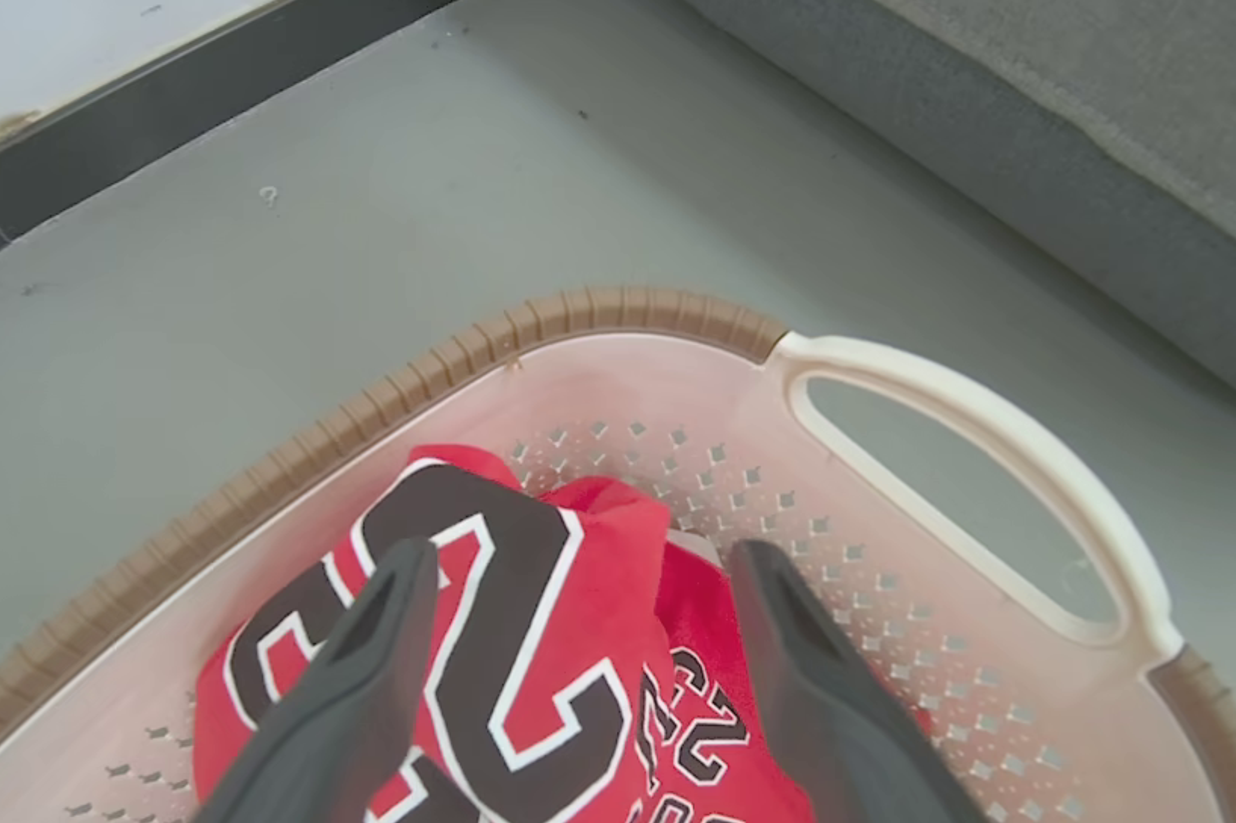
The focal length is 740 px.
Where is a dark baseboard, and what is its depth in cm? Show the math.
Location: (106, 139)
Opposite edges: (54, 113), (98, 191)
Apparent span = sqrt((98 - 54)^2 + (191 - 113)^2) = 90 px
Physical span ≈ 4.3 cm
Depth = focal length * physical span / apparent span = 740 * 4.3 / 90 = 35.4 cm
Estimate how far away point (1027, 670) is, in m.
0.193
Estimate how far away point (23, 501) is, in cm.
32.2
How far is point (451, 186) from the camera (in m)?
0.416
